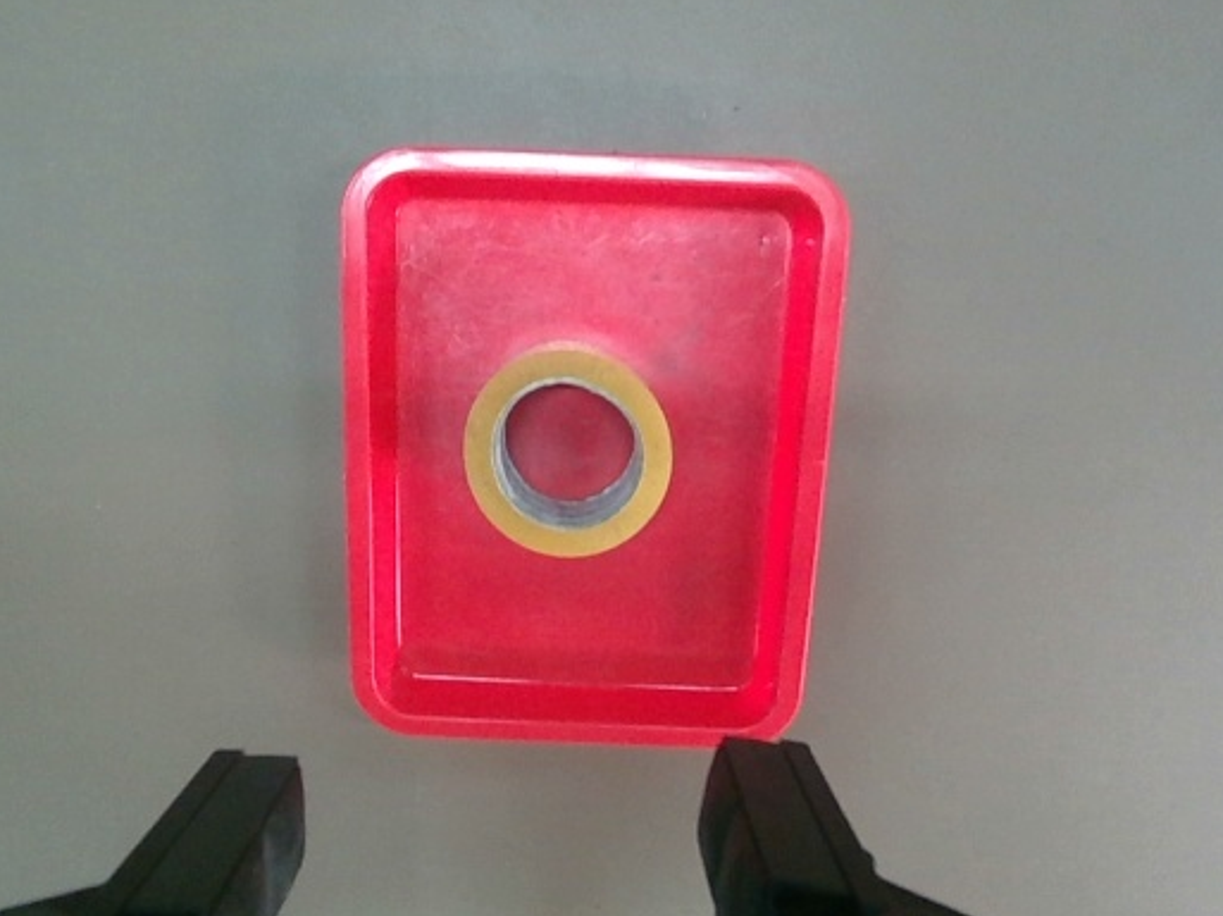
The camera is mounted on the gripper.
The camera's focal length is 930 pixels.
When sorting by increasing size, is it an error if the tape comes earlier than the red tray at [592, 342]?
no

With only a small cloth at hand, which would be harder to cover completely, the red tray at [592, 342] or the tape?
the red tray

